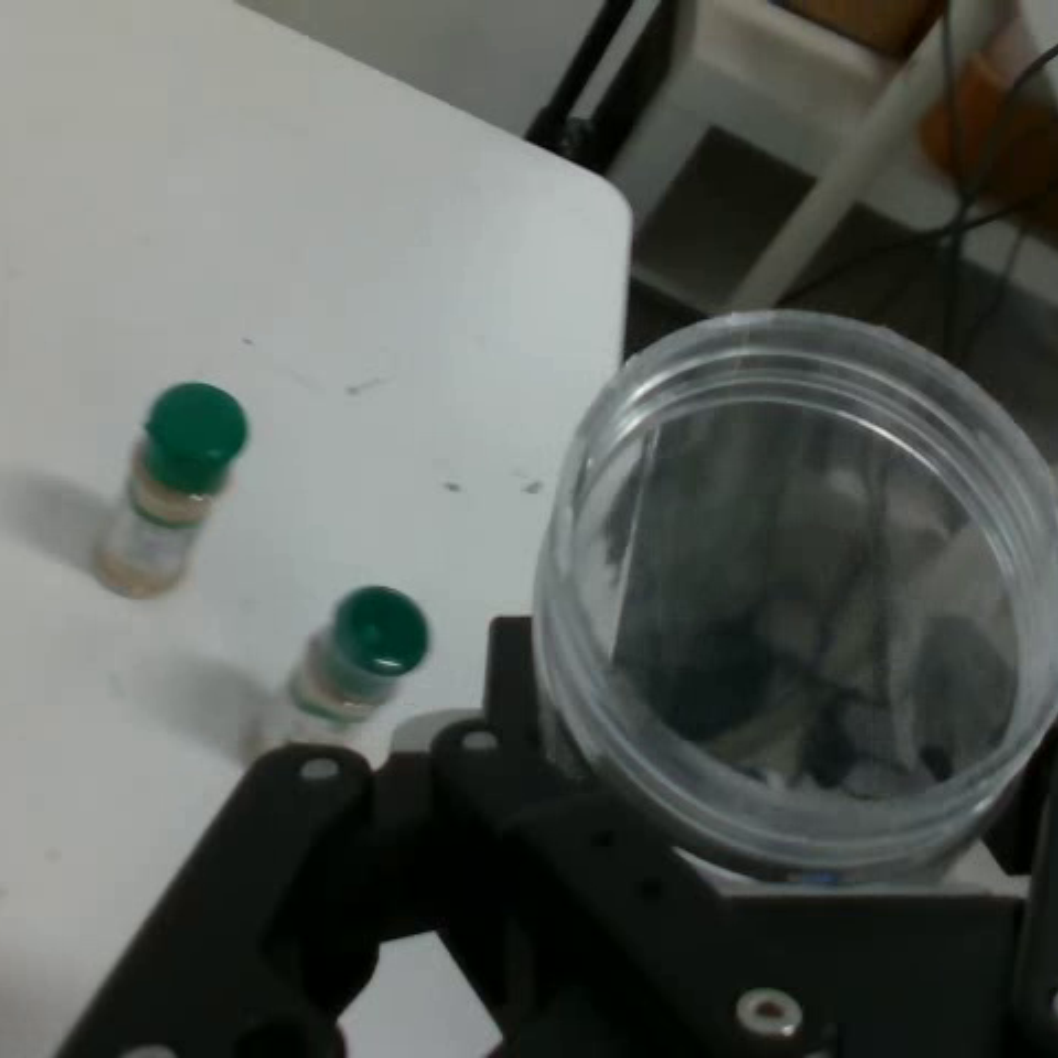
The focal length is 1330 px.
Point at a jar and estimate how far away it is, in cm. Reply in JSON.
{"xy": [195, 430], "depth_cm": 47.7}
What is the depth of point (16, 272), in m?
0.612
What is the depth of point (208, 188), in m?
0.695
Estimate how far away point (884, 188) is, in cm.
123.4
